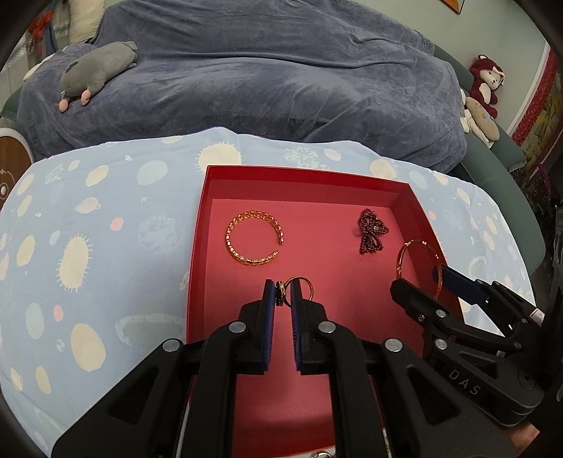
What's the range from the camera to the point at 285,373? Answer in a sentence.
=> I'd say 0.148 m.
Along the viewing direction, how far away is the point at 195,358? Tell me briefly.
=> Roughly 0.062 m.
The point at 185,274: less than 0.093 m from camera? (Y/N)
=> N
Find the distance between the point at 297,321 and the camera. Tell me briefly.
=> Estimated at 0.082 m.
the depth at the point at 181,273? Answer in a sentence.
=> It's 0.182 m away.
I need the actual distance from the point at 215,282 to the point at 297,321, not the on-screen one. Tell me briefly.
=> Looks like 0.120 m.
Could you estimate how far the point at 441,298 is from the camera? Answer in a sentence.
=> It's 0.178 m away.
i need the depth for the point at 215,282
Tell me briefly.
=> 0.183 m from the camera.
